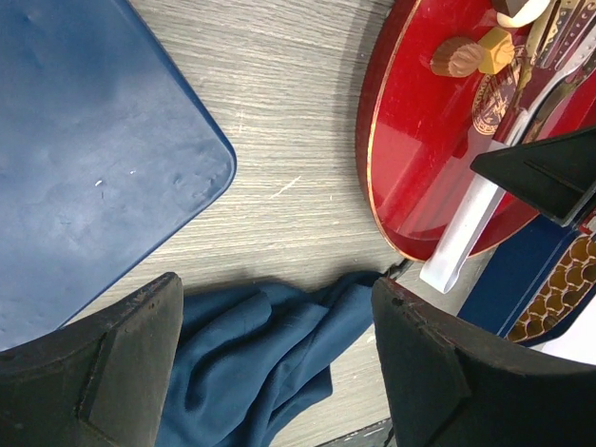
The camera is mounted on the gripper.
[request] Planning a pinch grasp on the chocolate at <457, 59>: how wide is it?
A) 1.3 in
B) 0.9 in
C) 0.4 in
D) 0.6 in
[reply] A)
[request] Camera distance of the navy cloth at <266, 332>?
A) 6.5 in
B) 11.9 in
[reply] B)
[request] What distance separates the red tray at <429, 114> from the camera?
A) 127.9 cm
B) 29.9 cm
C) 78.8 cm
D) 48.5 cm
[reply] B)
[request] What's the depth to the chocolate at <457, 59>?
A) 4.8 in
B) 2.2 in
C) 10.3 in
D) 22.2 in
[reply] C)
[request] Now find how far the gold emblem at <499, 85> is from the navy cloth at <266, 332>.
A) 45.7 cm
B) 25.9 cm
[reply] B)
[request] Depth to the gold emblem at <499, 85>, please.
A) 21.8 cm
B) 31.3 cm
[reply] B)
